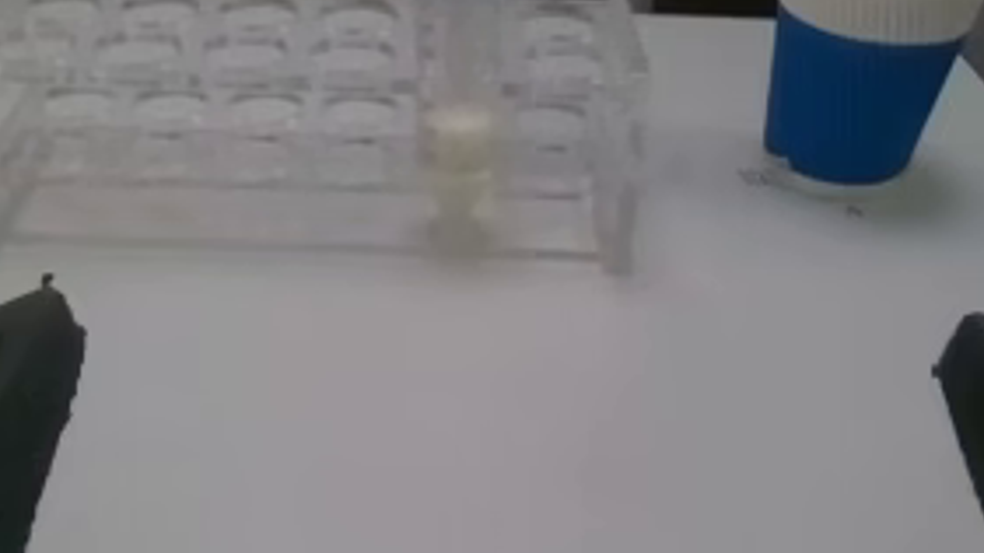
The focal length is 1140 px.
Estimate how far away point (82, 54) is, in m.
0.40
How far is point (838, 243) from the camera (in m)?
0.43
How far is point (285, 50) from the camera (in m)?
0.40
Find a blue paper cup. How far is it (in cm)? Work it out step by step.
Position in the image: (870, 26)
Opposite edges: (776, 47), (950, 63)
Size in pixels = √((950 − 776)² + (63 − 47)²) = 175 px
Actual size ≈ 6.2 cm
Distance from the camera = focal length × actual size / size in pixels = 1140 × 6.2 / 175 = 40.4 cm
